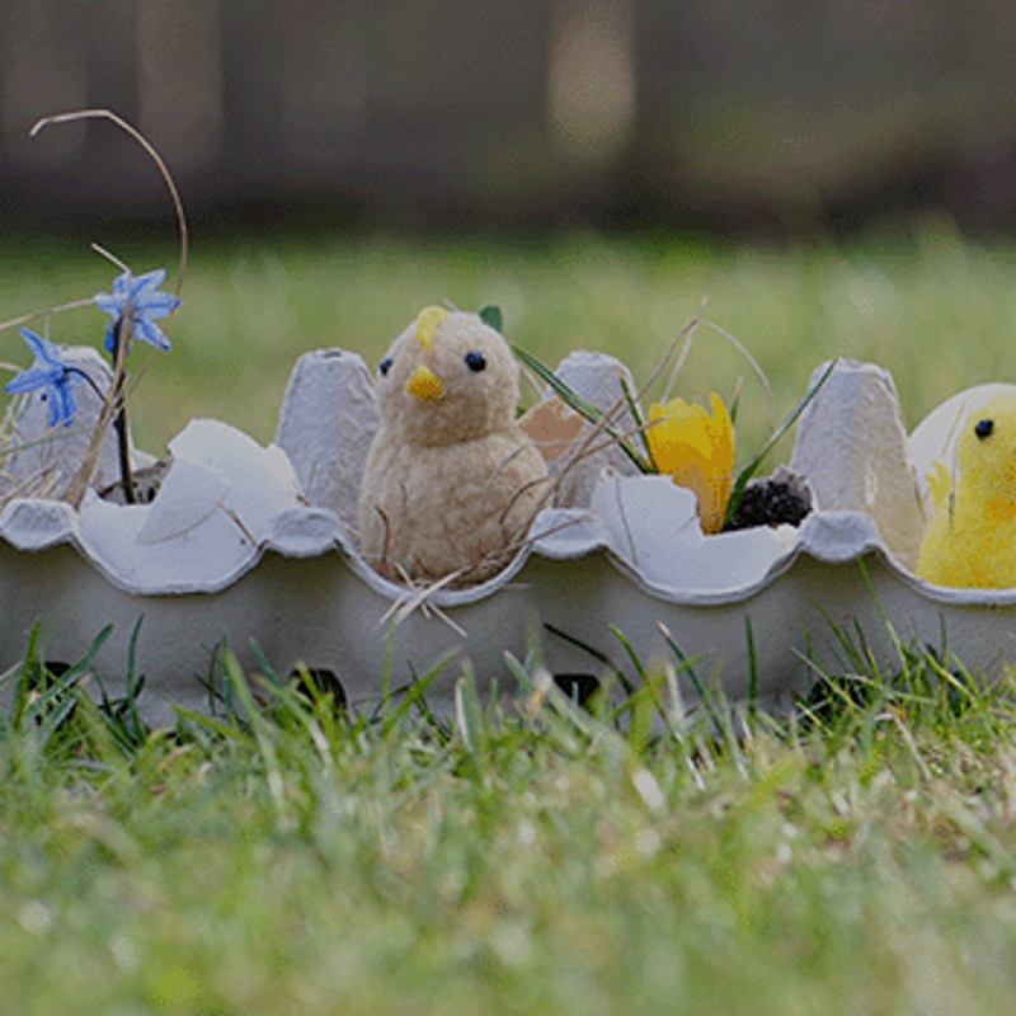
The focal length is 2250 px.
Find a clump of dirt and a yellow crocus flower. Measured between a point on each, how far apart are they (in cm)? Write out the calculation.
Clump of dirt: at (772, 503), depth: about 43.1 cm
Yellow crocus flower: at (695, 452), depth: about 41.7 cm
Gap in the image plane: about 1.8 cm
Depth gap = 43.1 - 41.7 = 1.4 cm
Total distance = sqrt(gap in the image plane^2 + depth gap^2) = sqrt(1.8^2 + 1.4^2) = 2.3 cm
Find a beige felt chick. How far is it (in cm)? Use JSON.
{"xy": [448, 455], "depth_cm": 39.9}
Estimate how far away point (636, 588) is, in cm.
39.0
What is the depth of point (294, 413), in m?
0.458
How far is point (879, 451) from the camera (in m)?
0.441
